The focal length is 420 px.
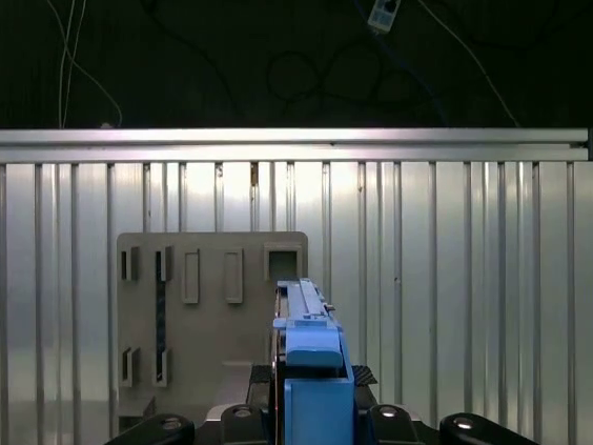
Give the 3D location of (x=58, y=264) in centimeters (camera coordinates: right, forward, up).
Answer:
(-26.5, 45.1, -4.7)

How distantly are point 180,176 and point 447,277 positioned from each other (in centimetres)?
31.9

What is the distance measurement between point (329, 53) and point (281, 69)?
15.7cm

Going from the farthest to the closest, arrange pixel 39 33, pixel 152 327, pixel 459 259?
pixel 39 33 → pixel 459 259 → pixel 152 327

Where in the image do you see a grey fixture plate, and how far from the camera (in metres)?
(208, 314), 0.446 metres

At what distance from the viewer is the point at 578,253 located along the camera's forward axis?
47.9cm

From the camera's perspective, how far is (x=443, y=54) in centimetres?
130.5

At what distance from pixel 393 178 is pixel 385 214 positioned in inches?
1.62

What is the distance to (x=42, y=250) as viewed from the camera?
44.7cm

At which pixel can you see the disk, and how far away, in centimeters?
(309,356), 12.7 centimeters

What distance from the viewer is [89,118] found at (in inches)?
49.21

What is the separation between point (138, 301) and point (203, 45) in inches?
40.88

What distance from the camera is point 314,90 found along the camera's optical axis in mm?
1278

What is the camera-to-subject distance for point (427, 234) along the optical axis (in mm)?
471

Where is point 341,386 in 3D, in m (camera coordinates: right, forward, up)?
(0.013, 0.125, -0.049)

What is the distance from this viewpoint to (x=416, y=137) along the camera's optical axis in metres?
0.468

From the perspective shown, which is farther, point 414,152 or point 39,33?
point 39,33

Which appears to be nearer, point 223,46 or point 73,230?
point 73,230

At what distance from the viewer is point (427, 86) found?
4.266 feet
